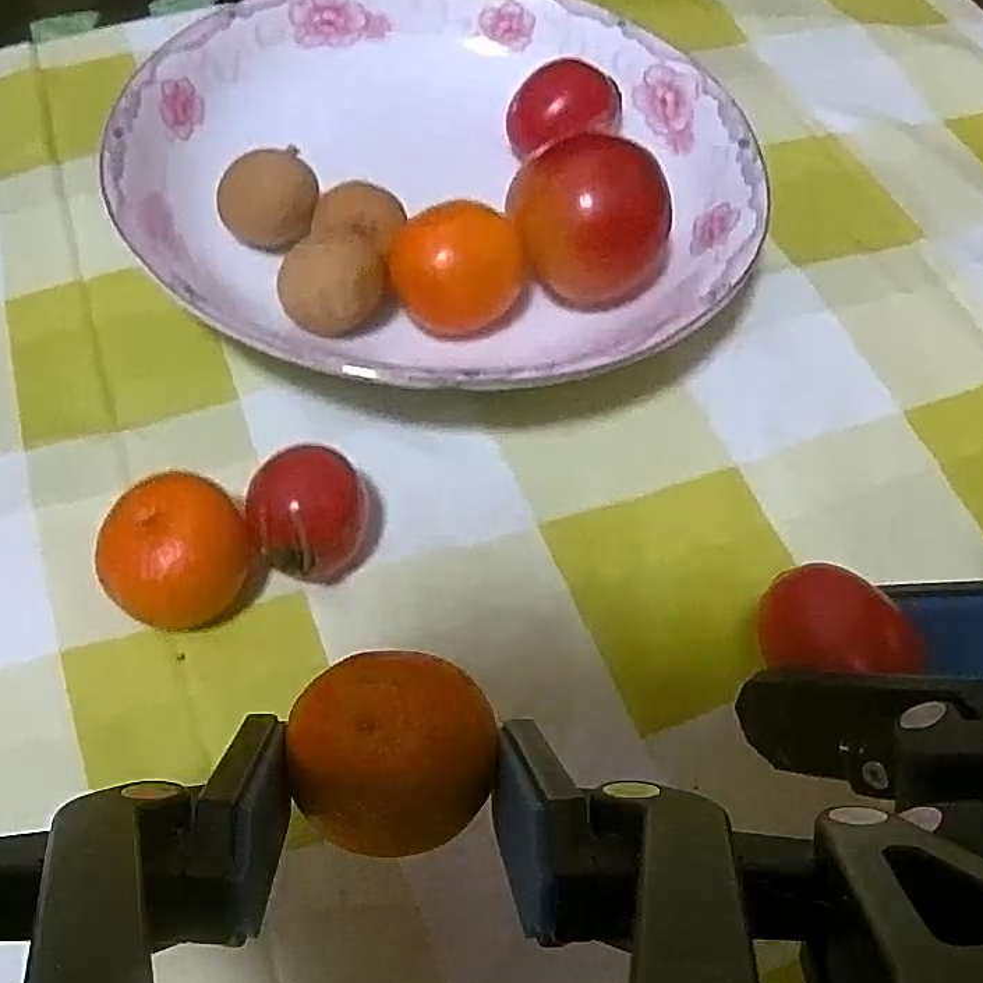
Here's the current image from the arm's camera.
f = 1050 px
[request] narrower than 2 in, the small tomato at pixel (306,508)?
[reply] Yep.
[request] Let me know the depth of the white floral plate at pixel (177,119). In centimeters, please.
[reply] 28.5 cm.
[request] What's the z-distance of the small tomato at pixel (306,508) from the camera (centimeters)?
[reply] 21.3 cm.
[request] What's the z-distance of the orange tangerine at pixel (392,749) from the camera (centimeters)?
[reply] 14.1 cm.
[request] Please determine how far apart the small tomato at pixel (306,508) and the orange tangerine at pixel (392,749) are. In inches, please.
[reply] 3.2 in.
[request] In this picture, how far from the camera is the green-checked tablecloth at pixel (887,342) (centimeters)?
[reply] 27.5 cm.
